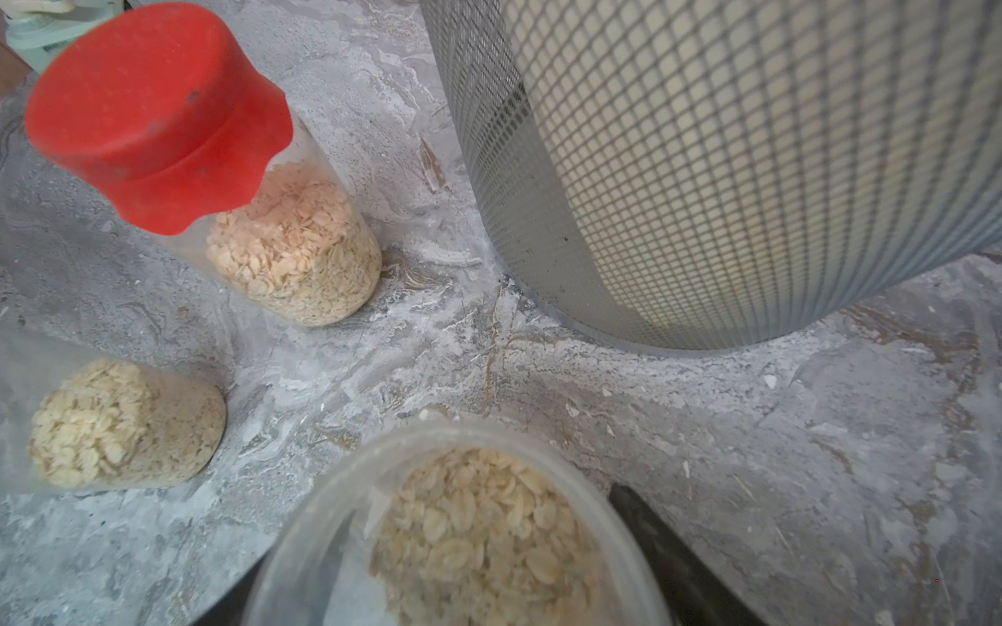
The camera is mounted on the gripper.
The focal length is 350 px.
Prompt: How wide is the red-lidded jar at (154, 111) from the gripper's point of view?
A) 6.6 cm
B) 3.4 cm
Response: A

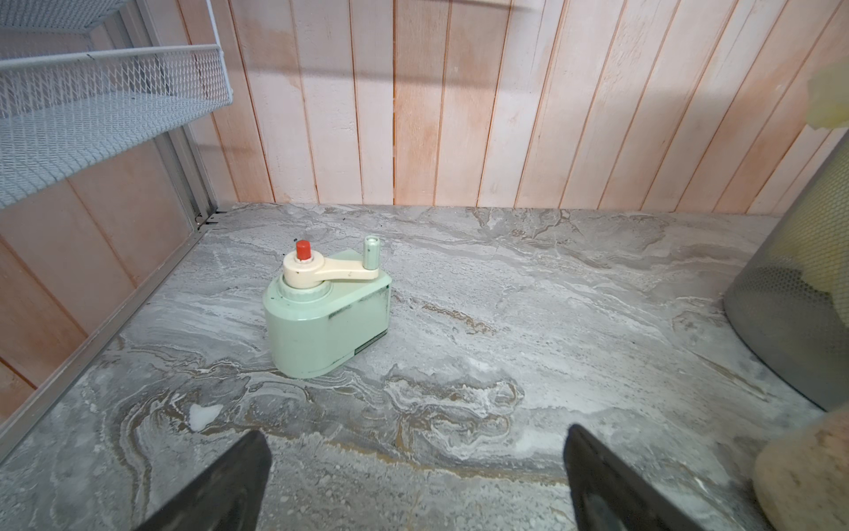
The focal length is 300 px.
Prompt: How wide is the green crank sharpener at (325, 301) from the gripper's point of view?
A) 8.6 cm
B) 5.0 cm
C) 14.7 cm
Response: A

